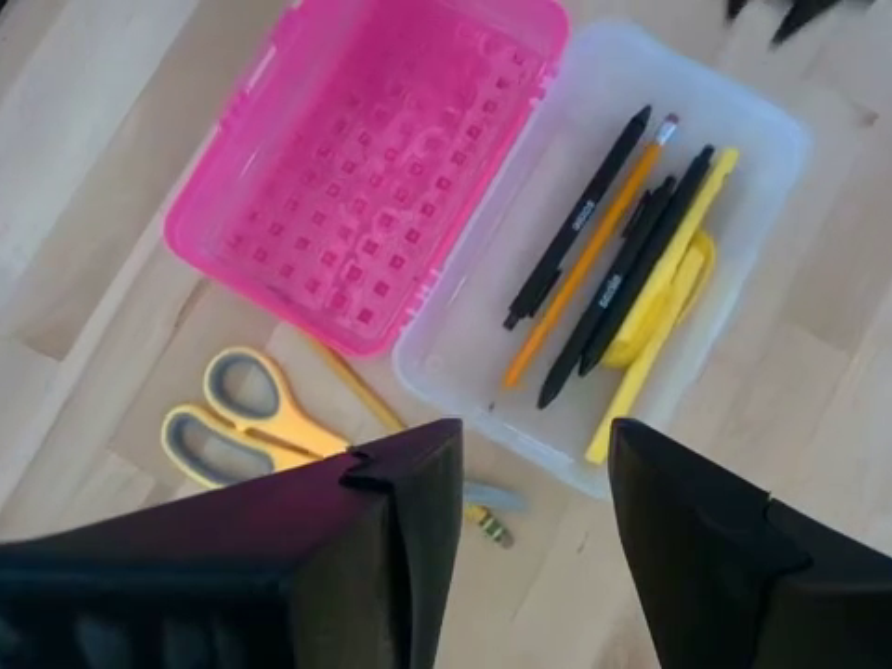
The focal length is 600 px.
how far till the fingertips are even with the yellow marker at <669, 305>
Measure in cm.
21.6 cm
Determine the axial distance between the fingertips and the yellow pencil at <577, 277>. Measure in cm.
22.2 cm
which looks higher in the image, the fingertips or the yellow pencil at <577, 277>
the yellow pencil at <577, 277>
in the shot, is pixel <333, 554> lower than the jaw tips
yes
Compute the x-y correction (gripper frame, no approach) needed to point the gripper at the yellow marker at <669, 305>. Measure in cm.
10.1 cm right, 3.8 cm down
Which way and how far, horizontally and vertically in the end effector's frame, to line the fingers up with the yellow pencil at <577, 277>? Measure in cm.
5.1 cm right, 2.4 cm down
